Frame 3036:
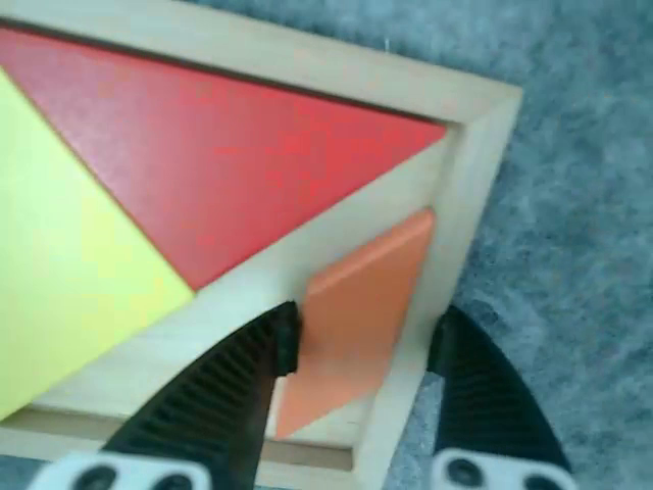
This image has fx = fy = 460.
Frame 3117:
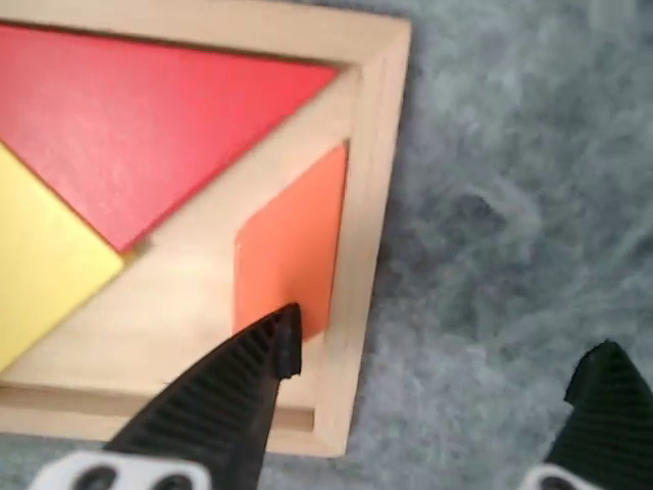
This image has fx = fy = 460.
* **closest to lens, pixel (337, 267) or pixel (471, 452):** Pixel (337, 267).
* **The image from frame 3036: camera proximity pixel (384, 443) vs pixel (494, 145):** Pixel (494, 145).
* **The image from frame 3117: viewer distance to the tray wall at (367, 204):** 0.109 meters.
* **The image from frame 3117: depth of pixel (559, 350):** 0.134 meters.
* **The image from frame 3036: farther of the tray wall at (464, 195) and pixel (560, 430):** Pixel (560, 430).
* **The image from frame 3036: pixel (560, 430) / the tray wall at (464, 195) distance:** 0.084 meters.
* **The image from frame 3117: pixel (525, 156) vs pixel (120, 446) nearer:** Pixel (120, 446).
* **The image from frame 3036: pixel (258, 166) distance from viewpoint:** 0.107 meters.
